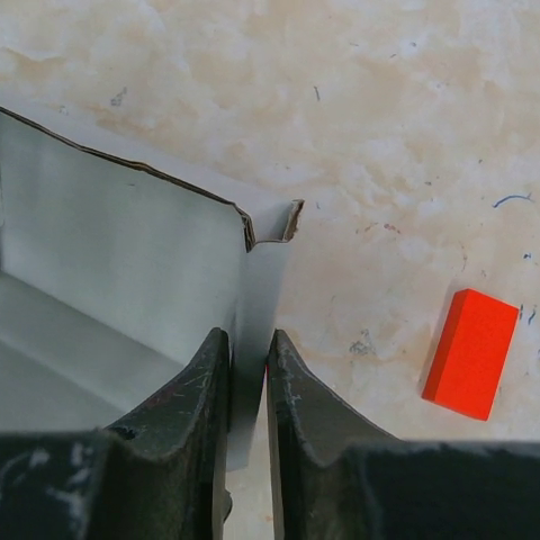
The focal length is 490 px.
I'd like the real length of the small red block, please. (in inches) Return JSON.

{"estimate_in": 2.0}

